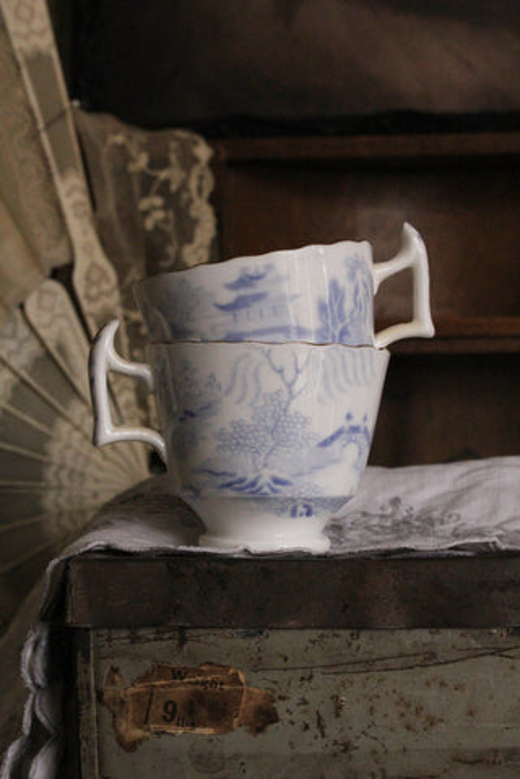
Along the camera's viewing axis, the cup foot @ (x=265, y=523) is 0.530 m out.
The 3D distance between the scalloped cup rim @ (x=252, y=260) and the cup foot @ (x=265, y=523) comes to 0.092 m.
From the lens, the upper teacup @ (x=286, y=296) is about 0.523 m away.
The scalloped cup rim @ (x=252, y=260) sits 0.523 m from the camera.
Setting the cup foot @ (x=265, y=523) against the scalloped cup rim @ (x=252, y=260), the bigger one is the scalloped cup rim.
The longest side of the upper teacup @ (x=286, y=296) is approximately 0.100 m.
